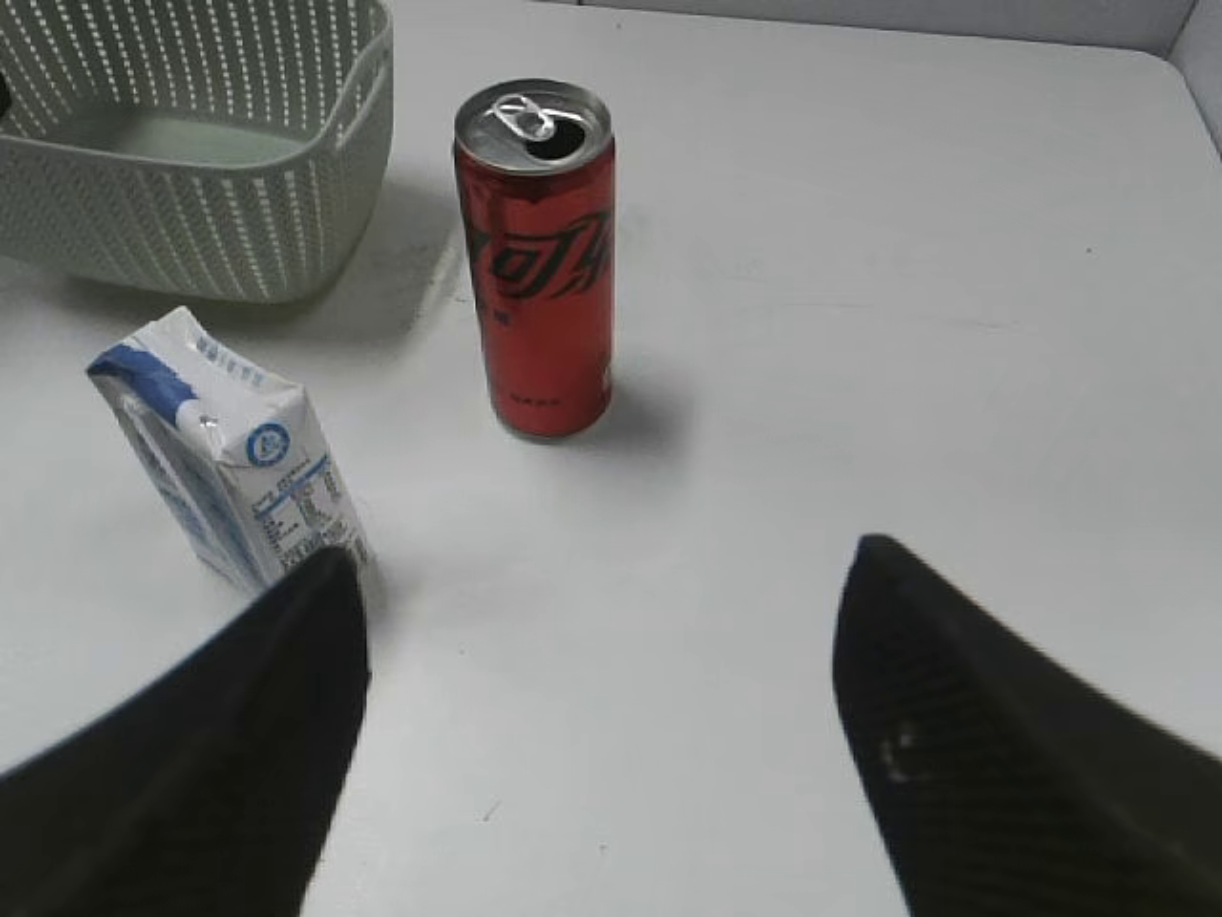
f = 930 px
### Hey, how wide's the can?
2.0in

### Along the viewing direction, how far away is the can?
12.6in

